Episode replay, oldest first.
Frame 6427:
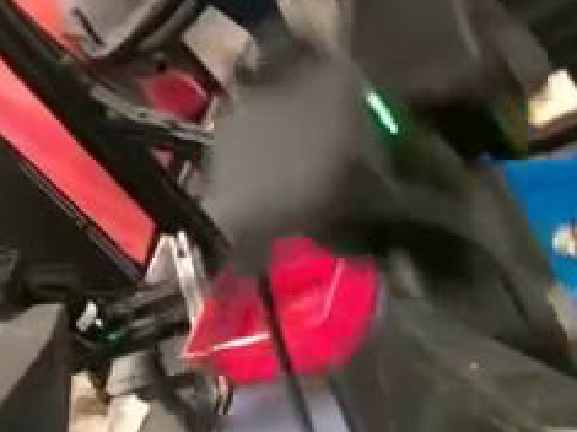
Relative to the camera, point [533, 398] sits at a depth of 0.078 meters.
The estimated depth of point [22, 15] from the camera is 0.623 meters.
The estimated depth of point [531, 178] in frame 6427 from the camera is 0.571 meters.
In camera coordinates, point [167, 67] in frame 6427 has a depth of 3.320 meters.
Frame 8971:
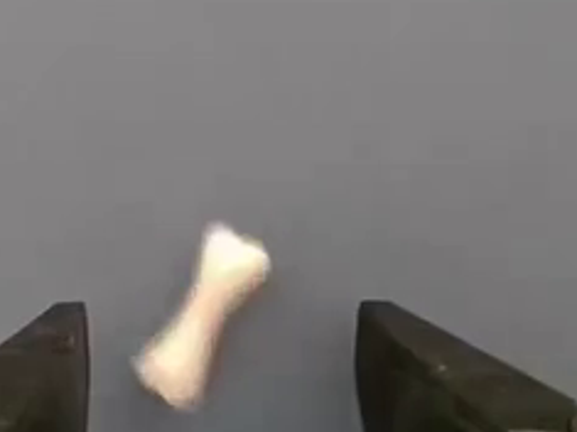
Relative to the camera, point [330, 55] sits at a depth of 0.128 meters.
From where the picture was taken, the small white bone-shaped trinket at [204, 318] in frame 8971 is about 0.118 meters away.
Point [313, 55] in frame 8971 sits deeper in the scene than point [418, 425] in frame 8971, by 0.036 meters.
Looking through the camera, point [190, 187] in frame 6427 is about 0.717 meters away.
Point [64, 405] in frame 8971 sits 0.083 meters from the camera.
